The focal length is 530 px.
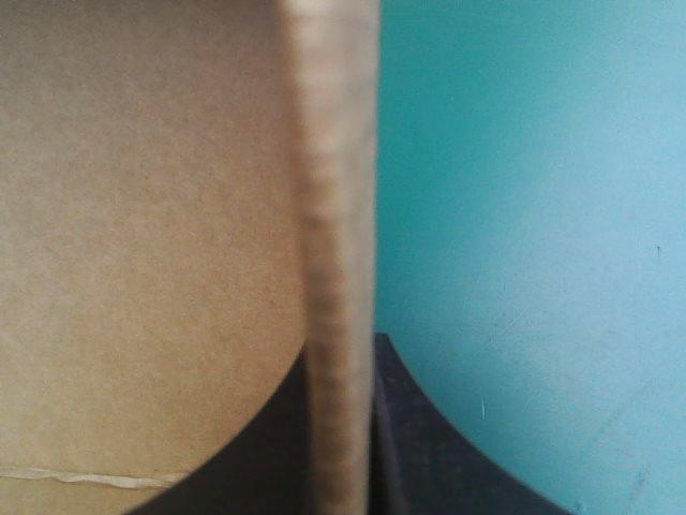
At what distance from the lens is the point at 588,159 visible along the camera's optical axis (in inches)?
15.86

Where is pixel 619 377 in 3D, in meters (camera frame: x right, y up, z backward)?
(0.176, -0.092, -0.339)

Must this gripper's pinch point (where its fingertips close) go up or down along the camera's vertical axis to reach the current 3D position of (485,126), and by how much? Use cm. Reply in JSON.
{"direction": "up", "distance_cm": 12.1}

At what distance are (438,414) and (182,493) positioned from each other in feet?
0.131

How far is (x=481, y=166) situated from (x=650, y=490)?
24.5cm

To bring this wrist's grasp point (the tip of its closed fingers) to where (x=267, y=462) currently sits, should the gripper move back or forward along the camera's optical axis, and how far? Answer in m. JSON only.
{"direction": "back", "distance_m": 0.052}

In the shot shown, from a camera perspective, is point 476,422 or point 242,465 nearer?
point 242,465

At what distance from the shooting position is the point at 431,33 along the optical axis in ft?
1.637

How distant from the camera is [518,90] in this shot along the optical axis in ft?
1.464

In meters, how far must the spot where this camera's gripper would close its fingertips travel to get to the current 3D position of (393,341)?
0.278

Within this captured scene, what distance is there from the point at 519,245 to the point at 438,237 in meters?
0.060

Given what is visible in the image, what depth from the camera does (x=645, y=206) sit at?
37.6 cm

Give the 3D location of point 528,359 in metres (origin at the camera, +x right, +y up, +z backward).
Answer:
(0.126, -0.086, -0.359)

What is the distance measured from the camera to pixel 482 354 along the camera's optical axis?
370 millimetres

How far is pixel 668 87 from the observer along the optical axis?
15.95 inches

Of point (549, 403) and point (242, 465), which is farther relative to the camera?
point (549, 403)

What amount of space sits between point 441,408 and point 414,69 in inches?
11.78

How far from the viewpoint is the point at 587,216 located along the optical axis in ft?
1.267

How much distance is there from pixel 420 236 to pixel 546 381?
138 mm

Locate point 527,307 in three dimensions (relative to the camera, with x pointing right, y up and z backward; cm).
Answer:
(13.0, -5.2, -37.3)

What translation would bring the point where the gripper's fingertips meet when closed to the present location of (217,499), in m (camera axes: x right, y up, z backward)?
(-0.016, 0.002, 0.061)

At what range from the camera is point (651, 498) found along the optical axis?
0.307 meters

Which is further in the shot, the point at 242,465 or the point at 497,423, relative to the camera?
the point at 497,423

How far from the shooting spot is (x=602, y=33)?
442 mm

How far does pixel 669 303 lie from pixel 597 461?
0.112 m
